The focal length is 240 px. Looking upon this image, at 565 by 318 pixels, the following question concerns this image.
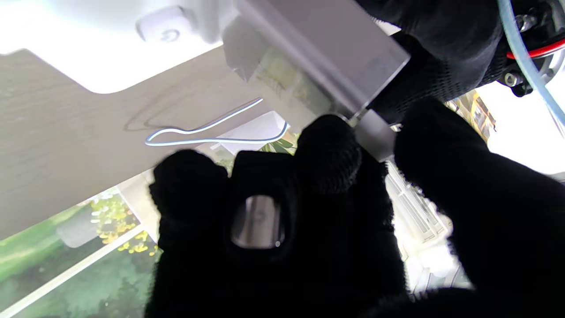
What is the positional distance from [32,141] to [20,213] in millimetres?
175

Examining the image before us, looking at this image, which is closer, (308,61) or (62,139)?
(308,61)

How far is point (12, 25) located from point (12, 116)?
93 millimetres

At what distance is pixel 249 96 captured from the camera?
368mm

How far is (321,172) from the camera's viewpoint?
69 millimetres

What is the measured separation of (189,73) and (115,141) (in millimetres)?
108

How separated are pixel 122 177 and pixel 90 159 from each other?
0.494 ft

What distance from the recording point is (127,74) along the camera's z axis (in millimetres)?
88

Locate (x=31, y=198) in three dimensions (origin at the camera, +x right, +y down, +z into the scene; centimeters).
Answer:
(-25.3, 4.1, 23.3)

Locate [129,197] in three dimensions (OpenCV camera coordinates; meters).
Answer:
(-0.293, 0.075, 0.439)

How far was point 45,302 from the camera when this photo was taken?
13.86 inches

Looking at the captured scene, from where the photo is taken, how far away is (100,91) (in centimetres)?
8.8

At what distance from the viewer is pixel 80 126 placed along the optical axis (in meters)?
0.17

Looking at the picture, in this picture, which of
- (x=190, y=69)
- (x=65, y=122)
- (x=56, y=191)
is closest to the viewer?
(x=65, y=122)

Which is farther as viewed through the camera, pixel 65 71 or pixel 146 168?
pixel 146 168

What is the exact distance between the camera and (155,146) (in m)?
0.31

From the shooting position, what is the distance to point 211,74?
214 mm

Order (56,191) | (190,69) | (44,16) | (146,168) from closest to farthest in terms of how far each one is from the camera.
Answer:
(44,16), (190,69), (56,191), (146,168)

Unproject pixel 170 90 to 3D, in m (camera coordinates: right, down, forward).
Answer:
(-0.096, -0.054, 0.196)

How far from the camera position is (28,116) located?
0.13m

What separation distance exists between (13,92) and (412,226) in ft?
3.75

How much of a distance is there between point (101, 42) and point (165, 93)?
0.14 m
